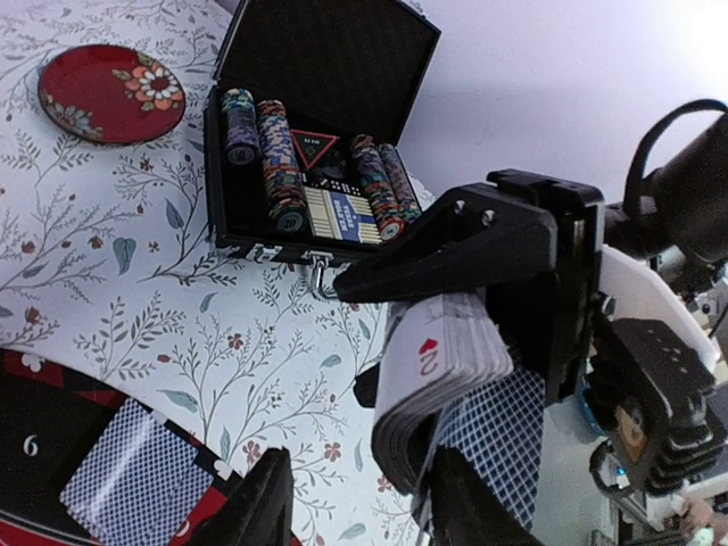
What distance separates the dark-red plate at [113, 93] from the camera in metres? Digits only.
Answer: 0.309
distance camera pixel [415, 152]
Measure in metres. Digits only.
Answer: 0.660
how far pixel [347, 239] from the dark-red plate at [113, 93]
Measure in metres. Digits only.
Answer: 0.292
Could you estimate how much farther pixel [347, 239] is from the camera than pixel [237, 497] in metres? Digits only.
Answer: 0.336
